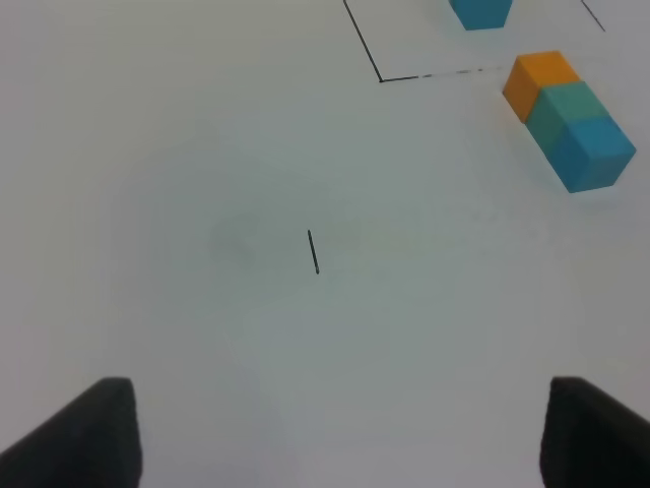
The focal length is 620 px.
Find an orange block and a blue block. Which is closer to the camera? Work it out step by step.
Orange block: pixel (538, 70), depth ~ 50.9 cm
Blue block: pixel (592, 153), depth ~ 45.6 cm
Depths: 45.6 < 50.9
Closer: blue block
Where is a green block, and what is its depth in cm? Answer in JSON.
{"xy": [563, 104], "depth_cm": 48.4}
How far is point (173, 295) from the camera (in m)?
0.408
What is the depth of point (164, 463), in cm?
34.6
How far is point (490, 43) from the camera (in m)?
0.584
